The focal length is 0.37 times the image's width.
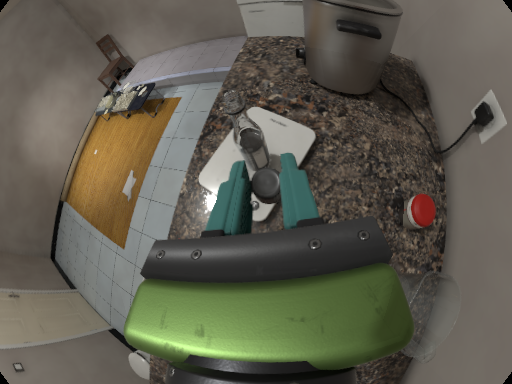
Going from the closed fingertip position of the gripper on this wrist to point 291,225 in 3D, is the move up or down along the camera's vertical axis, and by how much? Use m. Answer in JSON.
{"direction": "down", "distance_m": 0.031}

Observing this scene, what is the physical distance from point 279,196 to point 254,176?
0.03 meters

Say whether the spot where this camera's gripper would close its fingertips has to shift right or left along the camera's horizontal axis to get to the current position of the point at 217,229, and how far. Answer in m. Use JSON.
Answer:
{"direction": "left", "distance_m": 0.026}

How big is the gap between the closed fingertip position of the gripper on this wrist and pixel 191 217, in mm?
281

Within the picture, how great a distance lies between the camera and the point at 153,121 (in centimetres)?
178.6

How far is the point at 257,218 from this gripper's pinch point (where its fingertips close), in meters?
0.20

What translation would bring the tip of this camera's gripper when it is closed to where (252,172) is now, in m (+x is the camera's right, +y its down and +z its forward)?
(-0.015, -0.021, 0.211)

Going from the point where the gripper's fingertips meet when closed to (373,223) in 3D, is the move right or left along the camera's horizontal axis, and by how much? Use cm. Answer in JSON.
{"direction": "right", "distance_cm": 3.5}

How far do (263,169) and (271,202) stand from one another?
0.03m

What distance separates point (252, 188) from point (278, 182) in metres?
0.02

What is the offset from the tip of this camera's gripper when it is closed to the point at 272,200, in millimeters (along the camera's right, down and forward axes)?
(5, 23, -2)

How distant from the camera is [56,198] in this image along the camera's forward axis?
5.830 ft

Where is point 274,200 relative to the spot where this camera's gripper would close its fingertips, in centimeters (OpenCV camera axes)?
(0.7, 2.3, 0.0)

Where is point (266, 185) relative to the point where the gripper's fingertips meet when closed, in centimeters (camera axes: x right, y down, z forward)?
(0.0, 1.1, -0.6)

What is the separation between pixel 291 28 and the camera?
3.520ft

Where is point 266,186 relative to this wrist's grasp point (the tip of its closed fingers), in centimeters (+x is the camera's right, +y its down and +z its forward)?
(0.0, 1.2, -0.6)

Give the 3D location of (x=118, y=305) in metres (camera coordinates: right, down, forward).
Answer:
(-1.381, 1.140, 1.292)

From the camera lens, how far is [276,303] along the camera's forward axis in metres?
0.04

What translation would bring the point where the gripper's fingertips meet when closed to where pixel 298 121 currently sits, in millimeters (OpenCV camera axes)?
(88, -142, 243)

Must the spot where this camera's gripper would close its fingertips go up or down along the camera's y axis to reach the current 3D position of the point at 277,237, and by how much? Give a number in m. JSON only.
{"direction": "down", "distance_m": 0.033}
